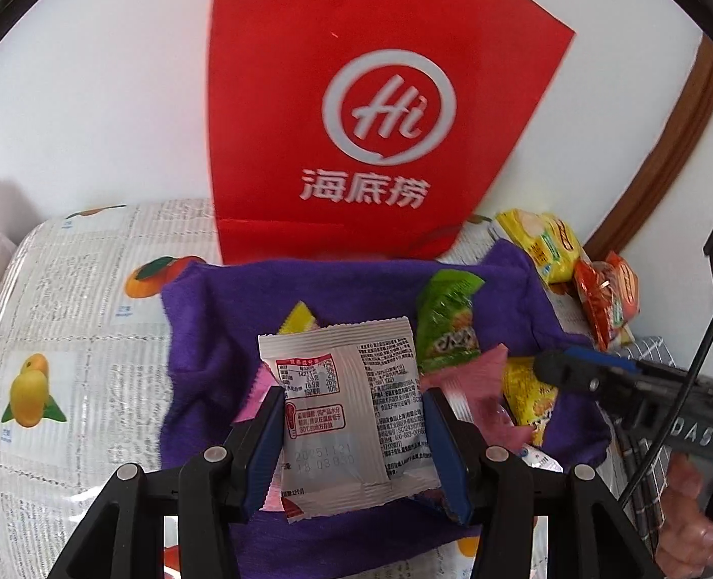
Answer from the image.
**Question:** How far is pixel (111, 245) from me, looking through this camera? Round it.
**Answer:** Roughly 24cm

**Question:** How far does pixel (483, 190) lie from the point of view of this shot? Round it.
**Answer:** Roughly 24cm

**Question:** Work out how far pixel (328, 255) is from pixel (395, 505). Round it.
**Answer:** Roughly 20cm

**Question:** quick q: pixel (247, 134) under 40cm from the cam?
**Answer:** Yep

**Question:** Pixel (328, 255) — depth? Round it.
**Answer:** Roughly 27cm

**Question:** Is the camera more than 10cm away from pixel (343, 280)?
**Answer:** Yep

